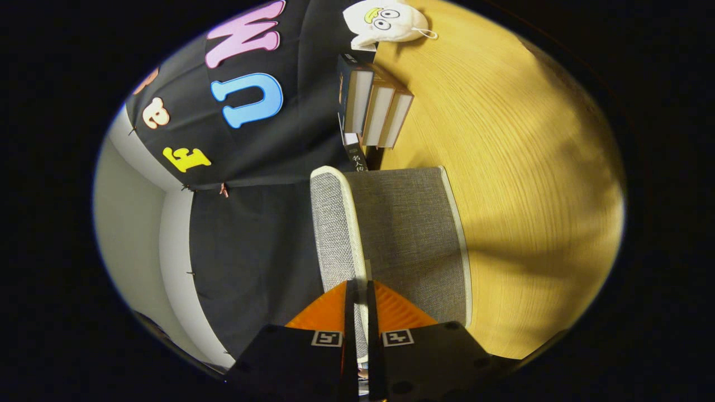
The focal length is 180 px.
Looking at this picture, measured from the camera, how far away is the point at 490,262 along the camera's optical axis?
176 mm

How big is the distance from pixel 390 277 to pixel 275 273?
0.97 meters

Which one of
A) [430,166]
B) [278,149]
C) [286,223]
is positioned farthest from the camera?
[286,223]

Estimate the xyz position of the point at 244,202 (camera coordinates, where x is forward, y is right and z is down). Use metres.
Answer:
(1.077, -0.812, -0.046)

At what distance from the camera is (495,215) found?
0.552 feet

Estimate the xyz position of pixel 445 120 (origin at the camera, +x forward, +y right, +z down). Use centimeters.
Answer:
(21.7, 12.0, -14.5)

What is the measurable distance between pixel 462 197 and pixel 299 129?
803mm

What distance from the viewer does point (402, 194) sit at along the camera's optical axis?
8.38 inches

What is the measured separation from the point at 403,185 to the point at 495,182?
0.368ft

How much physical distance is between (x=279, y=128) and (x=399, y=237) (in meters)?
0.84

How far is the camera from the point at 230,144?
2.483 feet

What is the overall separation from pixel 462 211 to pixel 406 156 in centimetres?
19.6

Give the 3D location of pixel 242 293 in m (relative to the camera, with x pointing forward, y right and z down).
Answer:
(0.844, -0.755, 0.618)

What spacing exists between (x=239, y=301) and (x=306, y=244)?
0.67 metres

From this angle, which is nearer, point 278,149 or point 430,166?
point 430,166

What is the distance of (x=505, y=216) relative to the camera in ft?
0.50

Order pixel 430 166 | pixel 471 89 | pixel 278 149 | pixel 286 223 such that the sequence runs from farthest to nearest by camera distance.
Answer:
pixel 286 223 → pixel 278 149 → pixel 430 166 → pixel 471 89

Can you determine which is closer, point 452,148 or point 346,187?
point 346,187

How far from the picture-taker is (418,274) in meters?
0.18

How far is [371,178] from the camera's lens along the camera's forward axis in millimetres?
209

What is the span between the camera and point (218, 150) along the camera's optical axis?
77.2 cm

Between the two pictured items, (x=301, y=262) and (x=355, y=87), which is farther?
(x=301, y=262)

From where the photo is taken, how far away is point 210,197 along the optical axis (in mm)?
1114
